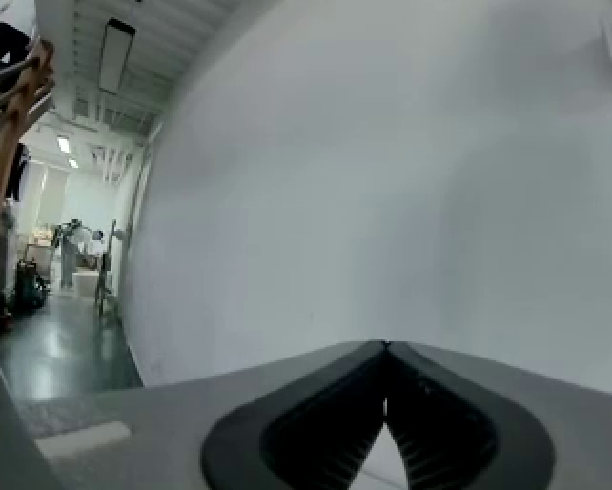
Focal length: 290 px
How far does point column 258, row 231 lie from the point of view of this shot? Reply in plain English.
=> 71.8 centimetres from the camera.
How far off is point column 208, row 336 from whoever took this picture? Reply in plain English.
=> The camera is 92.7 centimetres from point column 208, row 336.
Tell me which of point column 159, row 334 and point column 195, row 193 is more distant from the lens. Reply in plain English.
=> The more distant is point column 159, row 334.
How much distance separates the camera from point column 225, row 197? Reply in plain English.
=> Its depth is about 91.9 centimetres.
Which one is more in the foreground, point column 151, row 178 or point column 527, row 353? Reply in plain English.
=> Point column 527, row 353 is closer.
